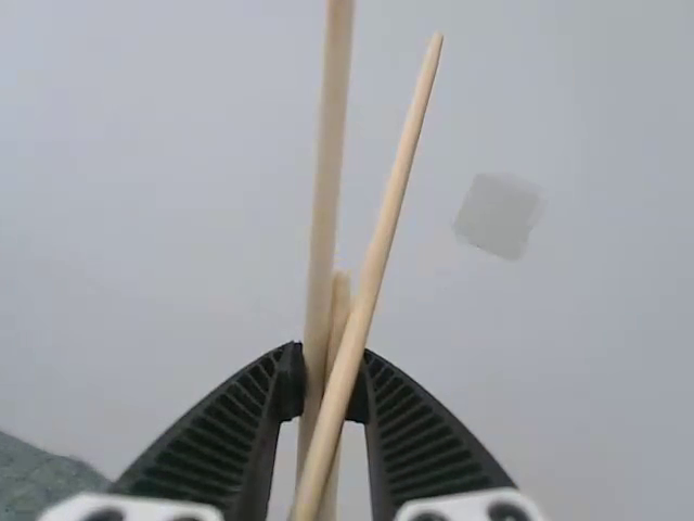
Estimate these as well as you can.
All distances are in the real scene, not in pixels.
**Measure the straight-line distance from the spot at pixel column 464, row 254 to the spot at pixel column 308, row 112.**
16.5 centimetres

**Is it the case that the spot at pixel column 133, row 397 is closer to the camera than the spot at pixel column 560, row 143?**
no

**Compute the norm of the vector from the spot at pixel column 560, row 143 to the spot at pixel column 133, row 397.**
~44.0 centimetres

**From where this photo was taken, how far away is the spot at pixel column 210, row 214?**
It's roughly 41.7 centimetres from the lens.

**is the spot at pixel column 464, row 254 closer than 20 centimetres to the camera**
no

